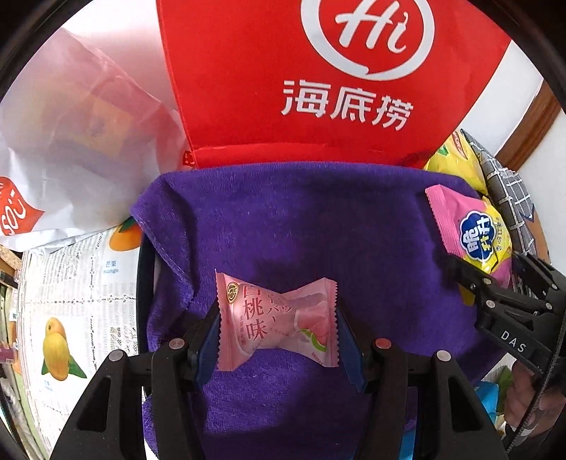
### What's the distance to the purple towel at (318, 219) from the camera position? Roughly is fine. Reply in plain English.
Maybe 0.18 meters.

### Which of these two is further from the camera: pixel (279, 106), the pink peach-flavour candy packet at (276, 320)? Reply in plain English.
Pixel (279, 106).

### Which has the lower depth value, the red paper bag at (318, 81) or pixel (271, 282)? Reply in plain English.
The red paper bag at (318, 81) is in front.

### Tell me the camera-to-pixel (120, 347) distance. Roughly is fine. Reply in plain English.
I'd estimate 0.12 meters.

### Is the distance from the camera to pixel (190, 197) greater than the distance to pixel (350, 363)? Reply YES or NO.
YES

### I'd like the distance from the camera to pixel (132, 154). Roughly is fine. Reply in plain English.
It's 0.12 meters away.

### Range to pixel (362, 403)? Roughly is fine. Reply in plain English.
0.12 meters or so.

